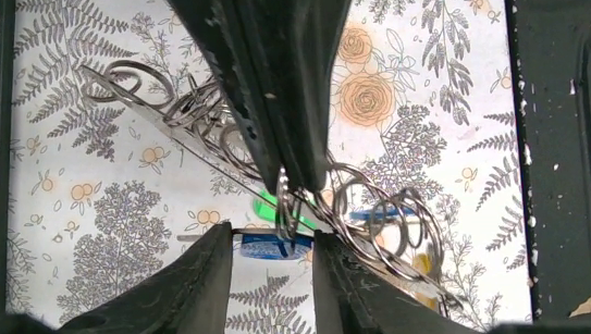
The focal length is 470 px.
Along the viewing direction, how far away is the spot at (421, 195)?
0.340 m.
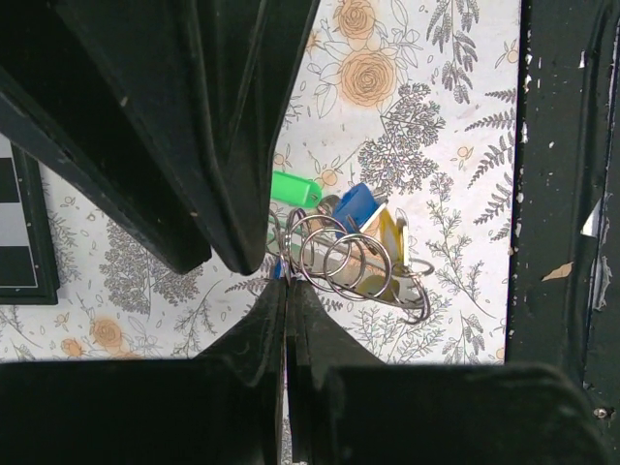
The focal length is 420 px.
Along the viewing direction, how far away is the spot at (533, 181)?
0.319 m.
